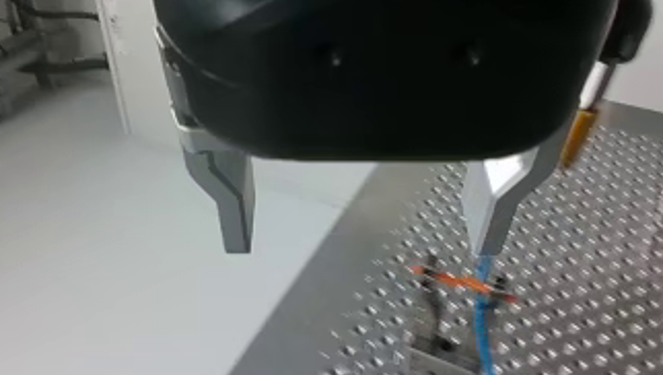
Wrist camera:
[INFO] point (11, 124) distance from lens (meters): 1.934
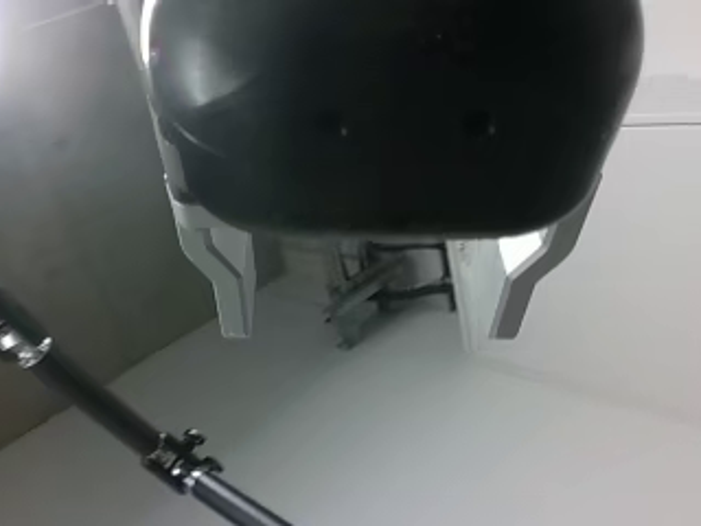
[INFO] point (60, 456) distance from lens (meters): 2.053
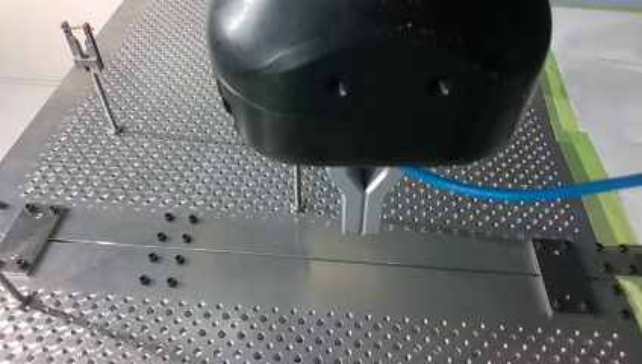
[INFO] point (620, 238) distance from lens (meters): 0.572
